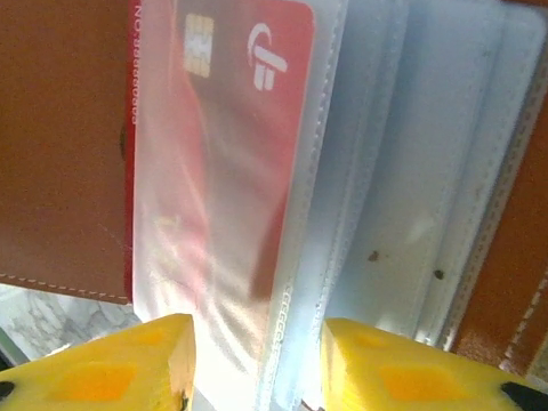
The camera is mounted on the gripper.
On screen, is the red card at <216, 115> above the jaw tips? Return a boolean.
true
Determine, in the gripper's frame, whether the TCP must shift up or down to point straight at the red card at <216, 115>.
up
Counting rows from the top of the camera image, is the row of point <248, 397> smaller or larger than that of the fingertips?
larger
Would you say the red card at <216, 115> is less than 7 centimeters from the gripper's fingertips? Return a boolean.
true
